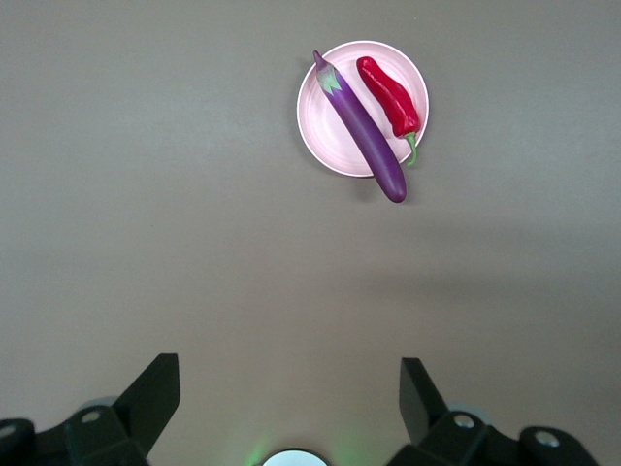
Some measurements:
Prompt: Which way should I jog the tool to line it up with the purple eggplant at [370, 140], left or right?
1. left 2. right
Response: 2

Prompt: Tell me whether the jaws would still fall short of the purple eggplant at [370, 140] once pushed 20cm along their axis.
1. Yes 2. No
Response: 1

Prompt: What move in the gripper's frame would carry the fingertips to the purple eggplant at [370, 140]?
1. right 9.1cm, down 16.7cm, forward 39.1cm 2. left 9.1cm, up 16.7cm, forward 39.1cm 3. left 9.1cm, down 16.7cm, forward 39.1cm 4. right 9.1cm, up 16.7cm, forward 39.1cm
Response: 4

